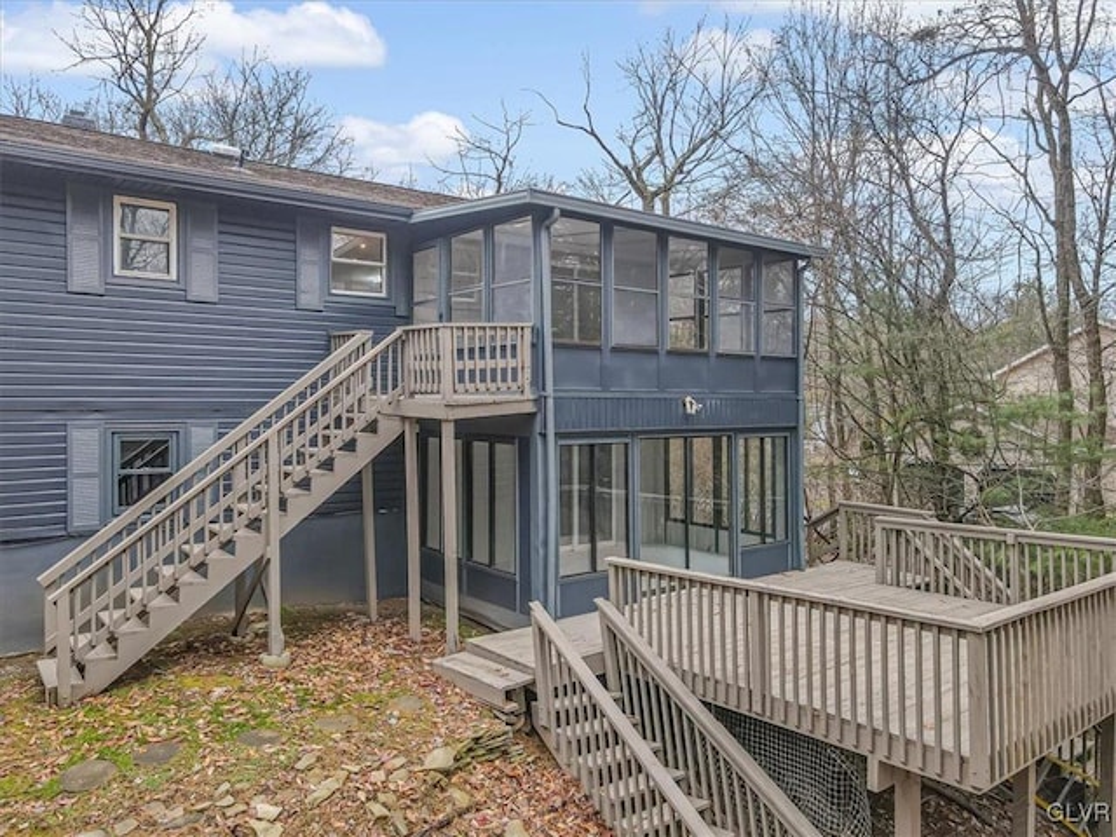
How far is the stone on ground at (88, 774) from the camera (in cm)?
534.8
